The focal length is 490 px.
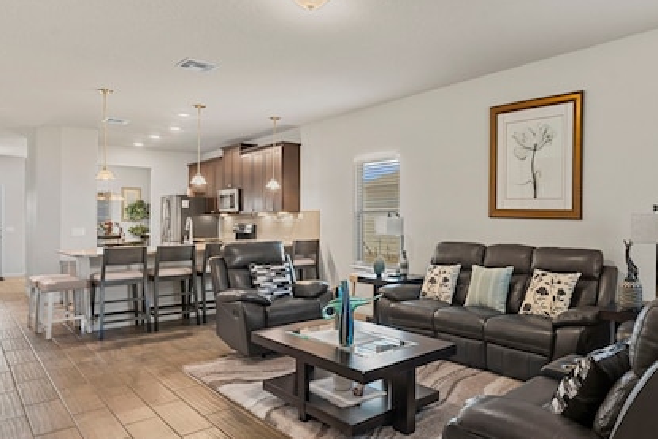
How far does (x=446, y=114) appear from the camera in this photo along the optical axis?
554 cm

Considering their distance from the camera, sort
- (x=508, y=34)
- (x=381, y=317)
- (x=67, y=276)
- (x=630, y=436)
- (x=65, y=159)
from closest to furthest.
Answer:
(x=630, y=436)
(x=508, y=34)
(x=381, y=317)
(x=67, y=276)
(x=65, y=159)

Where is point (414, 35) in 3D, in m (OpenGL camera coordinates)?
(0.73, 1.54, -4.01)

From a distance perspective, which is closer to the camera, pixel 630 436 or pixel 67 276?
pixel 630 436

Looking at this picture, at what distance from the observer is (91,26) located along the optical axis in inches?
161

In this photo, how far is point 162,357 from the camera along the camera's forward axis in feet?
16.4

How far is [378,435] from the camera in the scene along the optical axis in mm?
3010

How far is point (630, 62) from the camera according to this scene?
3796 mm

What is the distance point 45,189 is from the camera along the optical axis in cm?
849

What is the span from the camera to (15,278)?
11956 mm

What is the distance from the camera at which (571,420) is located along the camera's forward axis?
1770mm

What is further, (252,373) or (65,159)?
(65,159)

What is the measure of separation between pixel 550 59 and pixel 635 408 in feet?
12.6

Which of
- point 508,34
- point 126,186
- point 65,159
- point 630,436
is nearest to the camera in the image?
point 630,436

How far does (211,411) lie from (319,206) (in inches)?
177

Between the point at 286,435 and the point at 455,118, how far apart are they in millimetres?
3816

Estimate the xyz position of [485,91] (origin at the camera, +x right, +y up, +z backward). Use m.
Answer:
(1.71, 1.39, -5.07)

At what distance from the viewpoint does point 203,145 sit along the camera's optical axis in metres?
10.3

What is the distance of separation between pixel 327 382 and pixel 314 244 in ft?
13.5

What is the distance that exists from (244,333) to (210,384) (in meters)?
0.65

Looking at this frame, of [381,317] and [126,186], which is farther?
[126,186]

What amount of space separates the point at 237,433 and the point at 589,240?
10.8ft

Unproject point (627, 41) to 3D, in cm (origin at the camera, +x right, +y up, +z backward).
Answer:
(254, 152, -382)
